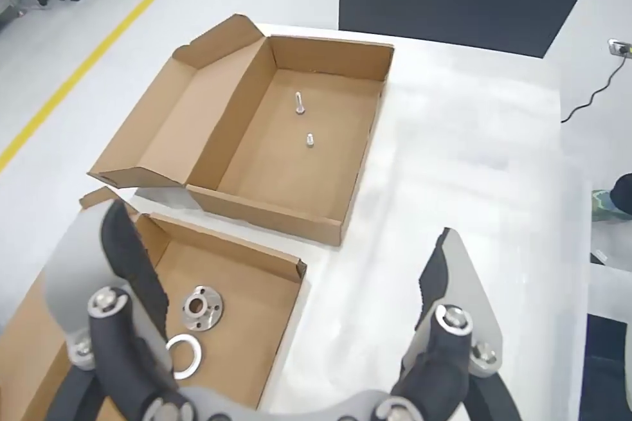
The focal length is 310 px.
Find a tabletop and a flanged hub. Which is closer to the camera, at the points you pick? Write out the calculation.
Tabletop: at (460, 160), depth ≈ 43.6 cm
Flanged hub: at (200, 308), depth ≈ 38.6 cm
Comparison: 38.6 < 43.6
Closer to the camera: flanged hub
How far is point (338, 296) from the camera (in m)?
0.376
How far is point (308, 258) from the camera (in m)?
0.404
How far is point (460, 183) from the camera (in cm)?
41.9
